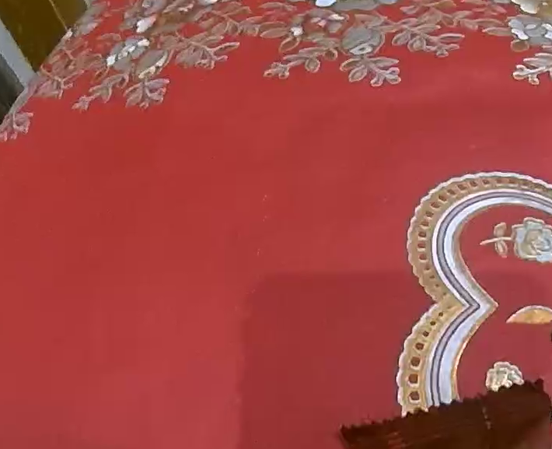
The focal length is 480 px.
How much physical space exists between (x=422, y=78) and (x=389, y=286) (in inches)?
3.75

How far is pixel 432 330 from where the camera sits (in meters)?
0.124

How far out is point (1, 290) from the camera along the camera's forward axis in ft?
0.573

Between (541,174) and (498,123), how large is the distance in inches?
1.08

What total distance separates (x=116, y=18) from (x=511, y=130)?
24.4 cm

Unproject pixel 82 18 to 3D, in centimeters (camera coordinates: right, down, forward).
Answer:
(-14.0, -14.9, 29.4)

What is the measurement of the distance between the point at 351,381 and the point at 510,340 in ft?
0.152

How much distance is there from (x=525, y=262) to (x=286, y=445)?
8.8 cm

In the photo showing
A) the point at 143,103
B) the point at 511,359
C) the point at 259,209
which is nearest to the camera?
the point at 511,359

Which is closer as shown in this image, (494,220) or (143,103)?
(494,220)

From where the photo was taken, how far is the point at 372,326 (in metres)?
0.129

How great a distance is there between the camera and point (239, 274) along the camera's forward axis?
149 mm

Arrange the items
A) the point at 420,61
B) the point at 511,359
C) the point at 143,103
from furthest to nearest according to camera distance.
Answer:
the point at 143,103 > the point at 420,61 > the point at 511,359

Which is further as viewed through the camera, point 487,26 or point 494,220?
point 487,26

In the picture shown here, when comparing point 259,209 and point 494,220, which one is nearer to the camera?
point 494,220

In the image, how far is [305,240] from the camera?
0.493 feet

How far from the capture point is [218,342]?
0.453ft

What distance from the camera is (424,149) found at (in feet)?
0.528

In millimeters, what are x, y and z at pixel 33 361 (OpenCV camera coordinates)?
(-90, 41, 152)

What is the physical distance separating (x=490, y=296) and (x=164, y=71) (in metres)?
0.180

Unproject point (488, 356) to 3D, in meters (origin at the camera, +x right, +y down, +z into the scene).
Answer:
(0.058, 0.035, 0.117)

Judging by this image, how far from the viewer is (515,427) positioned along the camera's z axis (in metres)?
0.084

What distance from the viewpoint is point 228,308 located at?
0.470 feet
